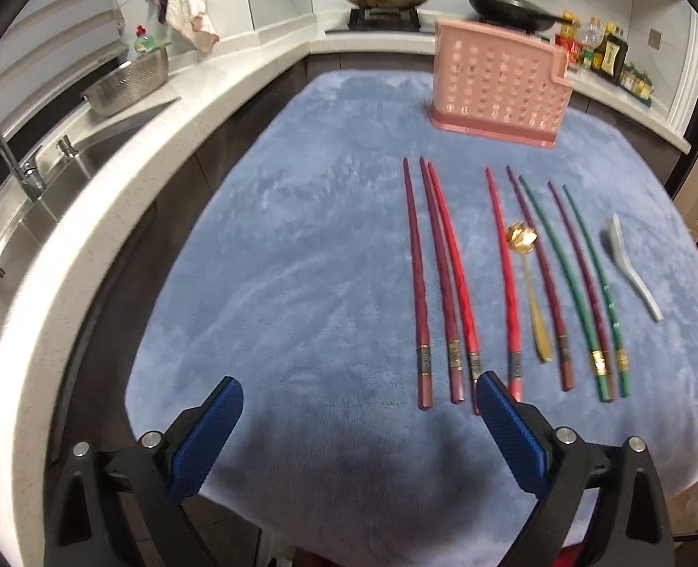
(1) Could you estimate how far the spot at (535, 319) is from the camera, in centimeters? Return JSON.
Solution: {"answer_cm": 18.0}
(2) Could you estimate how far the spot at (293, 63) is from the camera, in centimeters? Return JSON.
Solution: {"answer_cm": 51.3}
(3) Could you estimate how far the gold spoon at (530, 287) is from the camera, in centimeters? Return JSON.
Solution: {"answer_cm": 19.5}
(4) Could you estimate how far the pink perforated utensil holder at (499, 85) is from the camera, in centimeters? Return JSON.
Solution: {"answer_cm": 25.4}
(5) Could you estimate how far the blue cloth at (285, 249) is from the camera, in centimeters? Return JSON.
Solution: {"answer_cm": 23.2}
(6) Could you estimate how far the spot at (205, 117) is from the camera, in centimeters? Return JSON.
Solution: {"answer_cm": 30.4}
